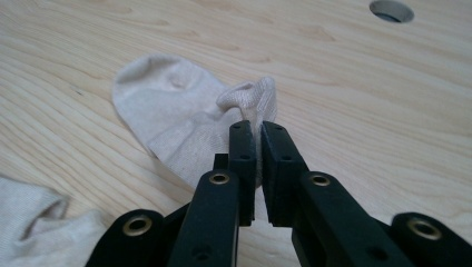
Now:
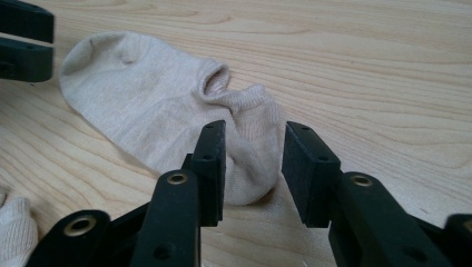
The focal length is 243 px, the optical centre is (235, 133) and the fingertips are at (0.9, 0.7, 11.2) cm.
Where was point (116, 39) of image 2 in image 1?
[170, 62]
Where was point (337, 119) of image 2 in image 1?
[363, 168]
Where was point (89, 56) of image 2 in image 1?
[144, 71]
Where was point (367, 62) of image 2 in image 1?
[385, 121]
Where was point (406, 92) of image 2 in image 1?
[414, 151]
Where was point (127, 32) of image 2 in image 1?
[180, 58]
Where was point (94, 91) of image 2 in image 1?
[143, 107]
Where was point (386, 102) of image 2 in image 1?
[400, 158]
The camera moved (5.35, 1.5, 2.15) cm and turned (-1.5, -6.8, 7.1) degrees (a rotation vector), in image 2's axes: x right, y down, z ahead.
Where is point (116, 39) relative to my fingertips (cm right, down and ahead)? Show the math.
In image 1: (170, 62)
Lens distortion: small
Without the rotation = (170, 62) rotated by (1.5, 6.8, -7.1) degrees = (191, 64)
Shift in x = 191 − 116 = 75 px
Pixels from centre = 191 − 235 = -44 px
Depth = (focal length × move right − pixels from centre × move ahead) ÷ shift = (243 × 5.35 − (-44) × 2.15) ÷ 75 = (1300.05 − (-94.6)) ÷ 75 = 1394.65 ÷ 75 = 18.6 cm
Right of the camera = (x − centre x) × depth ÷ focal length = (116 − 235) × 18.6 ÷ 243 = -9.1 cm
Down from the camera = (y − centre y) × depth ÷ focal length = (39 − 133) × 18.6 ÷ 243 = -7.2 cm
Offset = (right, down, depth) − fingertips = (-9.1, -7.2, 18.6) − (0.9, 0.7, 11.2) = (-10.0, -7.9, 7.4) cm
Is that point where the fingertips would close? no
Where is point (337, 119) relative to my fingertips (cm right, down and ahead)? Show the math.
In image 1: (363, 168)
Lens distortion: small
Without the rotation = (363, 168) rotated by (1.5, 6.8, -7.1) degrees = (405, 145)
Shift in x = 405 − 337 = 68 px
Pixels from centre = 405 − 235 = 170 px
Depth = (focal length × move right − pixels from centre × move ahead) ÷ shift = (243 × 5.35 − 170 × 2.15) ÷ 68 = (1300.05 − 365.5) ÷ 68 = 934.55 ÷ 68 = 13.7 cm
Right of the camera = (x − centre x) × depth ÷ focal length = (337 − 235) × 13.7 ÷ 243 = 5.8 cm
Down from the camera = (y − centre y) × depth ÷ focal length = (119 − 133) × 13.7 ÷ 243 = -0.8 cm
Offset = (right, down, depth) − fingertips = (5.8, -0.8, 13.7) − (0.9, 0.7, 11.2) = (4.9, -1.5, 2.5) cm
Is that point where the fingertips would close? no
